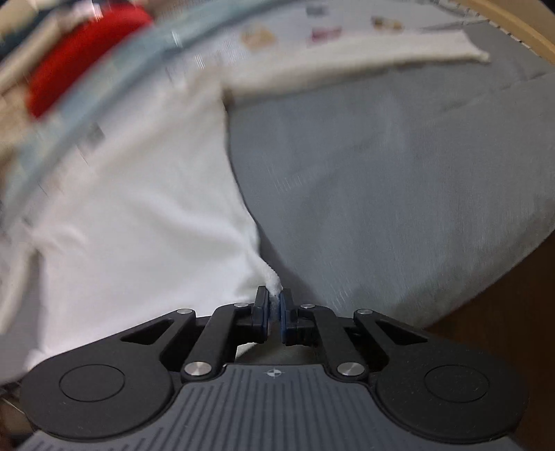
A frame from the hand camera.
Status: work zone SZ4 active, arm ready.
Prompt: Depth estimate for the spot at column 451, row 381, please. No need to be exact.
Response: 2 in.

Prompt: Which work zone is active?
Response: SZ4

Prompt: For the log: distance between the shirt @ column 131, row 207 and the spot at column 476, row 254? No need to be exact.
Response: 16 in.

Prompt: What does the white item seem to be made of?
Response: It seems to be made of soft fabric.

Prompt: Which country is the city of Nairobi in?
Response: Kenya

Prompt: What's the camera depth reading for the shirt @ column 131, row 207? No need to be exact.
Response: 13 in.

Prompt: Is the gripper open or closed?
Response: The gripper is closed, with its fingertips together.

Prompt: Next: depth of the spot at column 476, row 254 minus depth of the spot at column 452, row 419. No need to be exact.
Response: 5 in.

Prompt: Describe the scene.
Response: A white garment is spread over a grey surface, with one sleeve stretching toward the upper right. A black gripper reaches in from the bottom, its tips at the garment's edge. The background is blurry, with a red object at the upper left and a brown area at the lower right.

